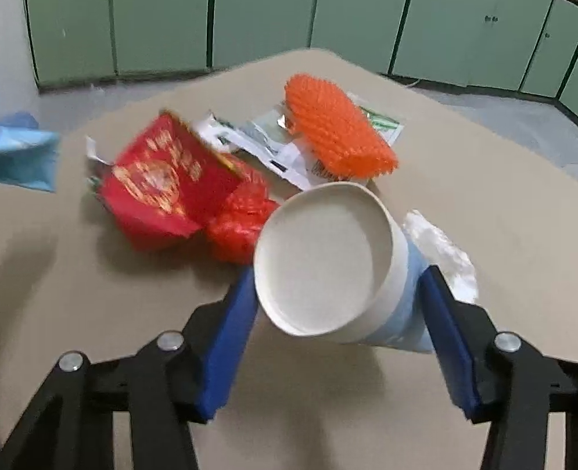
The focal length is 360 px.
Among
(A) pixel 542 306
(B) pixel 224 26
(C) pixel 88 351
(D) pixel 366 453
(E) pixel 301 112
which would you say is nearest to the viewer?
(D) pixel 366 453

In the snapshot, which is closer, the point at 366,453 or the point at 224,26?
the point at 366,453

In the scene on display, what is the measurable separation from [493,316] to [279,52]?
147.3 centimetres

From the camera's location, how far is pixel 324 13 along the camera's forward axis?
1.285 m

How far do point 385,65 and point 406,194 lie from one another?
58.37 inches

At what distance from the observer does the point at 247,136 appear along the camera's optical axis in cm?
30.4

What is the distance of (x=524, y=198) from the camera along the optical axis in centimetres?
30.1

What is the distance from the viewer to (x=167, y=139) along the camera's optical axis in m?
0.207

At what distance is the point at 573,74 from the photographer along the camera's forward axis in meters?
1.563

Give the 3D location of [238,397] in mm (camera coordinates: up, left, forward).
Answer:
(-87, 29, 175)

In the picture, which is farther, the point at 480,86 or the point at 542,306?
the point at 480,86

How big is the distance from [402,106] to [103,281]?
0.378 metres

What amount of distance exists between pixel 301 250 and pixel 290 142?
0.653ft

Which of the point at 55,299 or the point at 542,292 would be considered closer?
the point at 55,299

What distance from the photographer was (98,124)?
13.00 inches

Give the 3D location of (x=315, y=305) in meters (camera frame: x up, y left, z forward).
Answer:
(-0.021, -0.007, 0.103)

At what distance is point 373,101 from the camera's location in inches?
15.90

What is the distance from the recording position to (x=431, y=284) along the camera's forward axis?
10.1 centimetres

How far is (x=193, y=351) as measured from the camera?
0.262ft

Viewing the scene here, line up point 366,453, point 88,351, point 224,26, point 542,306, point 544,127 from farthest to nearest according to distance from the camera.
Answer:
point 544,127, point 224,26, point 542,306, point 88,351, point 366,453

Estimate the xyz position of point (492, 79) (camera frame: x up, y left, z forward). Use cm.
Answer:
(85.2, -112.6, 160.4)

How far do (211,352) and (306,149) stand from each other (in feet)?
0.741

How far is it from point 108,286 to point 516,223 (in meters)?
0.332
